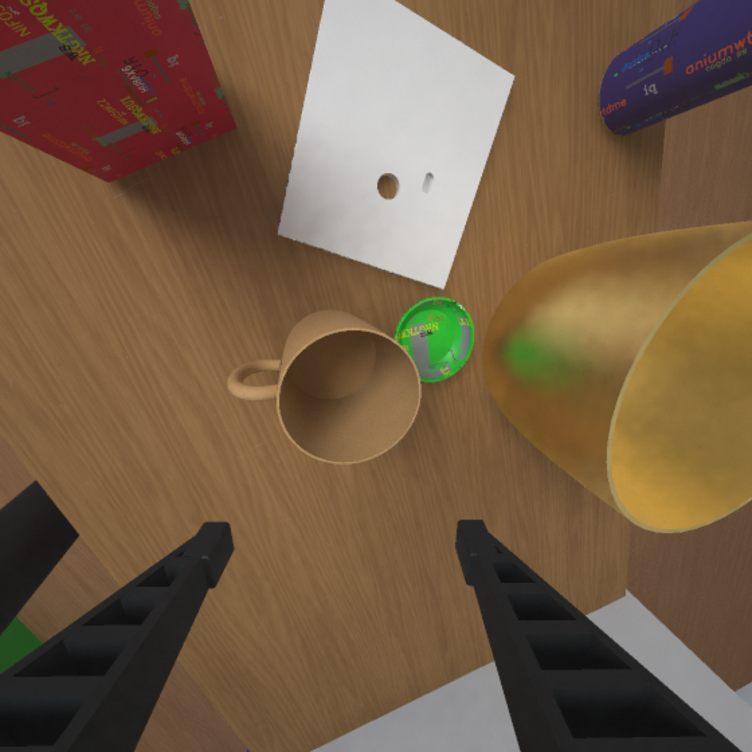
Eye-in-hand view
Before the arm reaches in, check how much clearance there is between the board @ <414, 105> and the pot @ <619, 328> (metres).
0.065

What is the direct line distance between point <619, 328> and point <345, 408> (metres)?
0.213

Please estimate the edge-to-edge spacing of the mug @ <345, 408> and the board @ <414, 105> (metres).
0.046

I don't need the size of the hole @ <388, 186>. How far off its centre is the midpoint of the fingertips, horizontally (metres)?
0.171

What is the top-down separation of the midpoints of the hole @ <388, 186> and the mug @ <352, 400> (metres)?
0.155

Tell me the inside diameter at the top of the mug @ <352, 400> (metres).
0.091

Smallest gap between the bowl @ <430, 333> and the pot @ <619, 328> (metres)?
0.021

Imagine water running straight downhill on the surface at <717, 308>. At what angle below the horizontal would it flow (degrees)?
86

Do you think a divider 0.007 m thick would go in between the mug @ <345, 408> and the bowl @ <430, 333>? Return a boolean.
True

